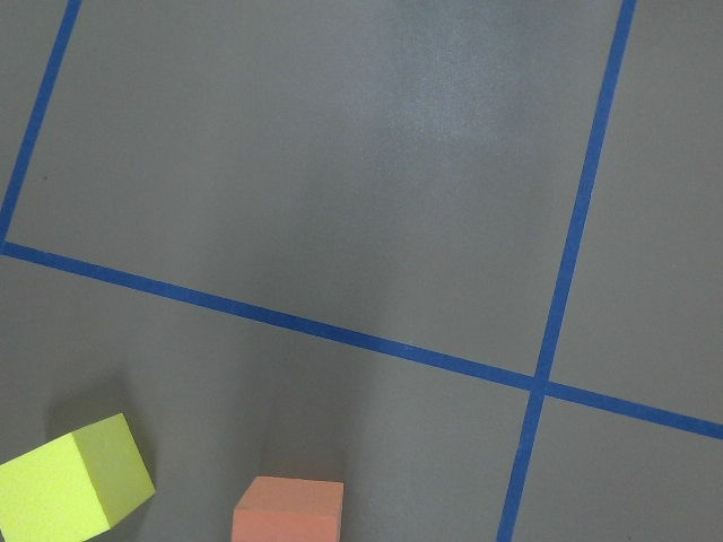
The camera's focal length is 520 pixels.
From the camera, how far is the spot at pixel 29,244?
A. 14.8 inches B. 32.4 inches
A. 14.8 inches
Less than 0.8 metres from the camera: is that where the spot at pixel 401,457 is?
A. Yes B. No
A. Yes
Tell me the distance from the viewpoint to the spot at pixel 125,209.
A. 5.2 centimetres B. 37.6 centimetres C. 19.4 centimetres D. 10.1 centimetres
B. 37.6 centimetres
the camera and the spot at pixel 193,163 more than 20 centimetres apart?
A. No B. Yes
B. Yes
